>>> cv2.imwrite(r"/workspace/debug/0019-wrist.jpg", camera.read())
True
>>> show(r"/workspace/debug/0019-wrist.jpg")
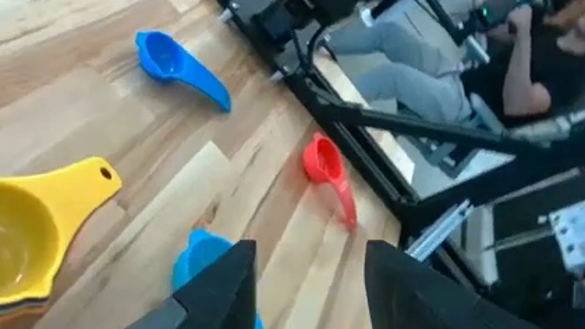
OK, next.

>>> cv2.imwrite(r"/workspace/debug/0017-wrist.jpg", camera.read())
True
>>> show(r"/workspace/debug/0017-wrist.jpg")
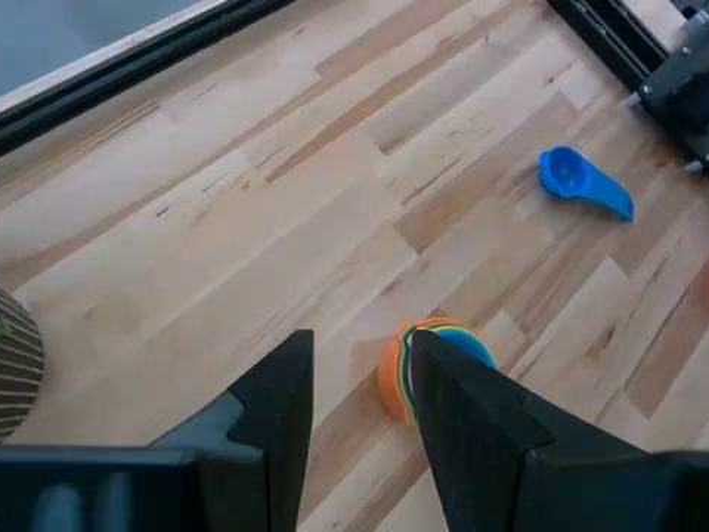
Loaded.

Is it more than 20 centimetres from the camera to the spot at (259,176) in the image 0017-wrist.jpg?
yes
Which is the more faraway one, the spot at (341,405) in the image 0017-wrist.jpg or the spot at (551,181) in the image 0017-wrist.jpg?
the spot at (551,181) in the image 0017-wrist.jpg
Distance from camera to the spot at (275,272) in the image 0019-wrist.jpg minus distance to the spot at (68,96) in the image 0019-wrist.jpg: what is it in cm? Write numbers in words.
nine centimetres
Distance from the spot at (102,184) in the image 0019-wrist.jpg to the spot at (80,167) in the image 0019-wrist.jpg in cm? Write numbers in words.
two centimetres
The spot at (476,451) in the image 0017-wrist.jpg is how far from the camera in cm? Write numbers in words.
seven centimetres
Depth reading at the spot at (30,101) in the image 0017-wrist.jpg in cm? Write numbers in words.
thirty-six centimetres
